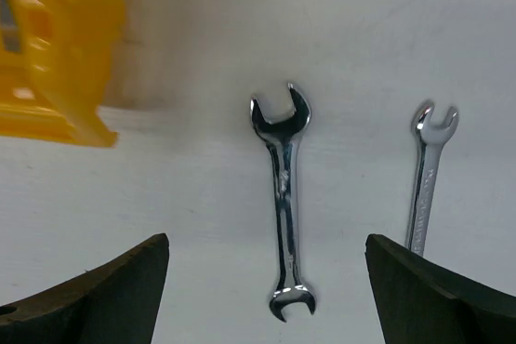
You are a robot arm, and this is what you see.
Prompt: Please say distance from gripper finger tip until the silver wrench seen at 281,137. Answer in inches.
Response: 2.9 in

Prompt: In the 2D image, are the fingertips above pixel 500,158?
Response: no

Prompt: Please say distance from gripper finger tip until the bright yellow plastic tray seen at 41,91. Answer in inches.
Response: 3.7 in

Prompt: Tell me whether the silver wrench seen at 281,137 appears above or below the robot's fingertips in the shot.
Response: above

